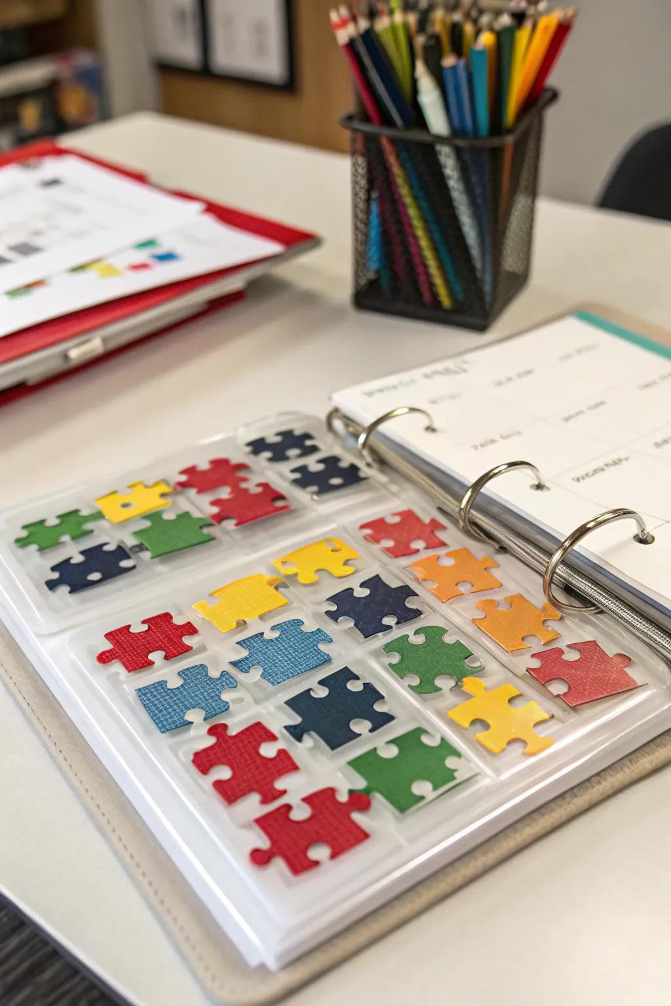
How far off is the navy blue puzzle piece at (337, 709) from whoever took this picture? ~0.480 m.
How far off is the puzzle piece at (311, 830) from whoever took this picture? ~0.443 m.
How far off is the textured cardstock puzzle piece at (409, 769) from whoever took this picture? ~0.459 m.
How far off is the metal binder ring at (577, 537) from whoever took this picture? ~0.516 m.
How far off is the yellow puzzle piece at (501, 717) from whoever took this picture? ~0.476 m.
How far off is the black mesh pencil cup from whoever took this picture? ~0.730 m.
Does the point at (669, 325) fall at a range of less than 0.47 m from the camera? No.
What's the distance to the point at (437, 263) from the camera position? ~0.750 m.
